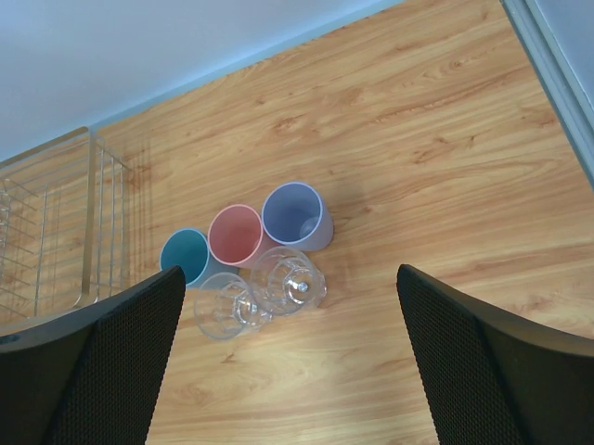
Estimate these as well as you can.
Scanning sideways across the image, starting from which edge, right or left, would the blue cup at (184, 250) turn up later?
Right
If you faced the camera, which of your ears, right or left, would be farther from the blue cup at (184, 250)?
Left
